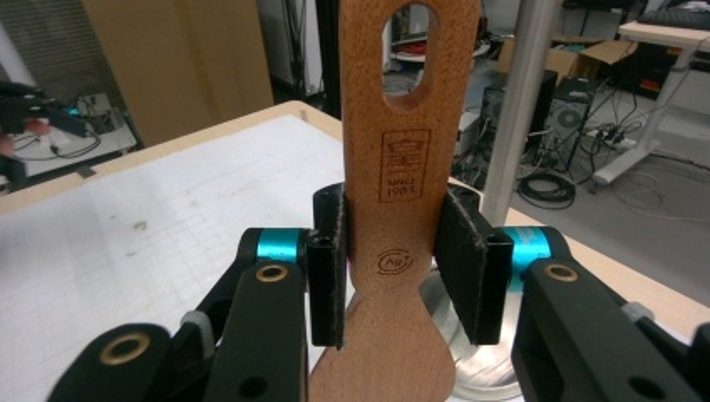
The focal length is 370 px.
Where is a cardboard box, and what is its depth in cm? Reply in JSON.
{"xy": [183, 46], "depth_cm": 169.9}
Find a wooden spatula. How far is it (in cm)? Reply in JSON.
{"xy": [401, 176], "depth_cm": 8.6}
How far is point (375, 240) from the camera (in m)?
0.093
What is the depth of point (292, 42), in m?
1.345
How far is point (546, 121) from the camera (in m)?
1.578
